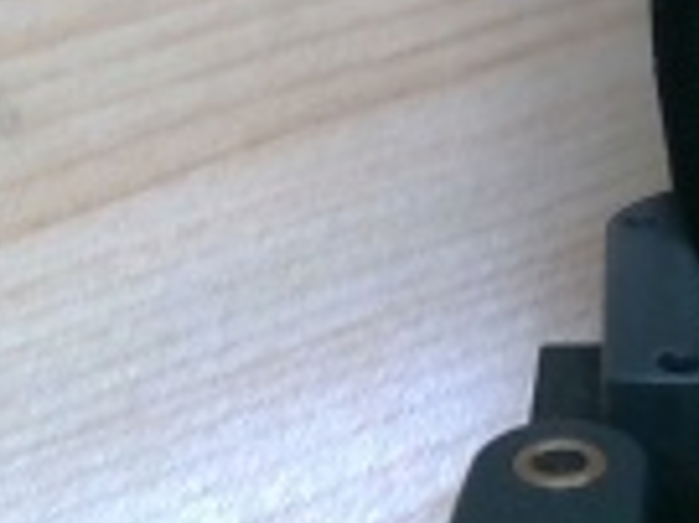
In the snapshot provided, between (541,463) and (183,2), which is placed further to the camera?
(183,2)

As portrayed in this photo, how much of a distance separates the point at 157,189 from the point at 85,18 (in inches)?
1.01

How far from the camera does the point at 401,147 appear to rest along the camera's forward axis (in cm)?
13.9

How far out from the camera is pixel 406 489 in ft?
0.40

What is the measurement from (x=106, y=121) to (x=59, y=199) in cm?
1.1

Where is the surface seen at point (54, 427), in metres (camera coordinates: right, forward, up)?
(-0.029, 0.129, -0.017)

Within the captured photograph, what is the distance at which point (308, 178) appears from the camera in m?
0.14

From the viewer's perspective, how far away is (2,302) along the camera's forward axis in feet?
0.44

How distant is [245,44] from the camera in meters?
0.15

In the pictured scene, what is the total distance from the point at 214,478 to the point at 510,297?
3.7 cm

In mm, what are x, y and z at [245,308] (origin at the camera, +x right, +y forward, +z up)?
(-11, 132, -5)

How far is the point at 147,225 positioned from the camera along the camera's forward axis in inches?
5.39

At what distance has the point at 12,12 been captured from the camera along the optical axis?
149mm

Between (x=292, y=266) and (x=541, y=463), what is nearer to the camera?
(x=541, y=463)

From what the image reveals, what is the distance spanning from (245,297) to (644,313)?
60 millimetres

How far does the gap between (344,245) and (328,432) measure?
0.072 ft

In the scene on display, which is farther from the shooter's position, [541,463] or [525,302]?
[525,302]

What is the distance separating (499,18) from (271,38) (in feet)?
0.09

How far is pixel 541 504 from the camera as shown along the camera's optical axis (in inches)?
2.67

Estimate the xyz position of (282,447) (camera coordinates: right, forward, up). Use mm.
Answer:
(-6, 126, -20)

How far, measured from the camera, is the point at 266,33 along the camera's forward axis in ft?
0.48
